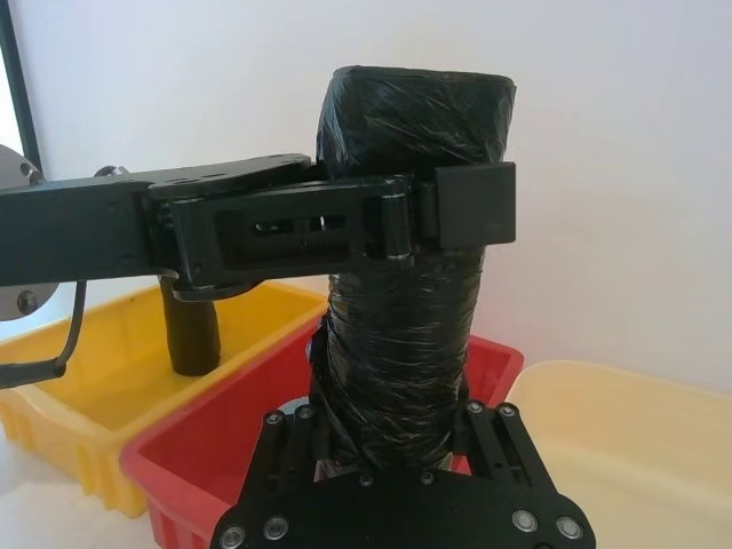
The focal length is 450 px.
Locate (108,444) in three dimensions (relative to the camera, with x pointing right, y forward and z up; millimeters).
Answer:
(-151, 259, -99)

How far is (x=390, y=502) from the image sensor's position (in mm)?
107

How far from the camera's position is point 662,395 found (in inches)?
12.74

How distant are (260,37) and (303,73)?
7.3cm

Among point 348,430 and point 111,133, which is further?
point 111,133

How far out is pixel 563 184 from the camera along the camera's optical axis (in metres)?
0.387

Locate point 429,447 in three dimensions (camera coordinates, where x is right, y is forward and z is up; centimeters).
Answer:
(1.9, 14.0, -5.4)

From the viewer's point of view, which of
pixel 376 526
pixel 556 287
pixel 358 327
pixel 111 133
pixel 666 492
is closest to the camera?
pixel 376 526

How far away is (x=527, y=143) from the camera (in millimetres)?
391

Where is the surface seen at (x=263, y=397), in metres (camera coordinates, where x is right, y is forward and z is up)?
(-0.082, 0.353, -0.097)

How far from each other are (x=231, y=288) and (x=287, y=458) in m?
0.057

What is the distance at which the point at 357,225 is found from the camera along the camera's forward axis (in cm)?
10.4

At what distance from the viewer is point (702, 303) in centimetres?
35.9

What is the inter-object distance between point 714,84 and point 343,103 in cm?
33.4

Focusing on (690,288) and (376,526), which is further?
(690,288)

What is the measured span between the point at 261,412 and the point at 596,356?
30.4cm

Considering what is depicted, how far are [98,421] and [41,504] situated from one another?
0.081 metres

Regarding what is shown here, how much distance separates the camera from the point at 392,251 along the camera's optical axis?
0.103m

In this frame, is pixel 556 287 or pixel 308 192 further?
pixel 556 287

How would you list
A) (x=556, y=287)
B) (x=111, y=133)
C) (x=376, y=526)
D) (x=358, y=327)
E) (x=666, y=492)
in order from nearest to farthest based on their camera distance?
(x=376, y=526) < (x=358, y=327) < (x=666, y=492) < (x=556, y=287) < (x=111, y=133)

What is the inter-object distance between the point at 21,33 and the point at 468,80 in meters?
0.900

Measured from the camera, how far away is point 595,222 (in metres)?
0.382

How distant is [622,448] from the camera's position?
34.2 centimetres
